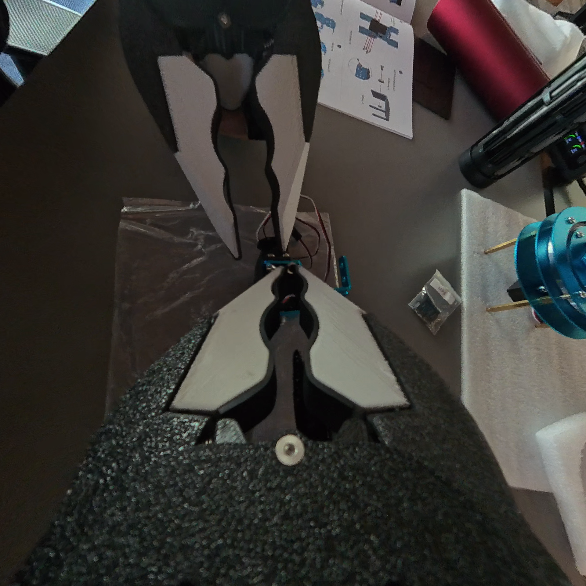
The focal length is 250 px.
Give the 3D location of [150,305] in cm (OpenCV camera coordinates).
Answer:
(-10.4, 0.9, 17.9)

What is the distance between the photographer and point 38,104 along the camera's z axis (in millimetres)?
192

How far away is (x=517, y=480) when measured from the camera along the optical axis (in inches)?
8.84

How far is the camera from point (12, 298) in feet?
0.517

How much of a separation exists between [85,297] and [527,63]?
559 mm

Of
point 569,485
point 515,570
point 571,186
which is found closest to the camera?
point 515,570

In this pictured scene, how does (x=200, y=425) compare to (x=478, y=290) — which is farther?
(x=478, y=290)

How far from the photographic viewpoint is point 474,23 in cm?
32.5

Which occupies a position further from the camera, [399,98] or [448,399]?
[399,98]

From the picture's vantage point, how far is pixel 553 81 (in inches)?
9.43

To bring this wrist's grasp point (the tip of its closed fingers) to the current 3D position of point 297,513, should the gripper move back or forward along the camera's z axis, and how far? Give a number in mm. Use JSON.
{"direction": "back", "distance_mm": 109}

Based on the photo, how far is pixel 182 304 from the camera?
186 millimetres

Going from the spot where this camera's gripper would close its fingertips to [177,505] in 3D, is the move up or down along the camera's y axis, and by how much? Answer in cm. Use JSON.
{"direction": "down", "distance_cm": 5.3}

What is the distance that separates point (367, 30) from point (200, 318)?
42.7 centimetres

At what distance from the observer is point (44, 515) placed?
0.138 metres

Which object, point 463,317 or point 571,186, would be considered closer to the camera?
point 463,317

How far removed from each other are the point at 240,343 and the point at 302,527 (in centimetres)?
5.1

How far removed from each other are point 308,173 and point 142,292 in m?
0.187

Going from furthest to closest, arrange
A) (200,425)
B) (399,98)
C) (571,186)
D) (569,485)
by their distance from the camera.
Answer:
(571,186)
(399,98)
(569,485)
(200,425)

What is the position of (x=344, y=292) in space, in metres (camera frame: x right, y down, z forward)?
(0.036, -0.001, 0.169)

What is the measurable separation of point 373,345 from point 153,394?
6.7 cm

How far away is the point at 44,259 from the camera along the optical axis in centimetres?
16.8

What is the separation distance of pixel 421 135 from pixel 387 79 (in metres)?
0.087

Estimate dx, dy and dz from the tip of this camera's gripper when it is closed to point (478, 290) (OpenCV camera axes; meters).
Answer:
(0.204, 0.013, 0.117)

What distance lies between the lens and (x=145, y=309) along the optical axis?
0.582ft

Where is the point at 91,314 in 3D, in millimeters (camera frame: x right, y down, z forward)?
(-138, 15, 168)

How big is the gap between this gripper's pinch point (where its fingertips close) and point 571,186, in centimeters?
52.4
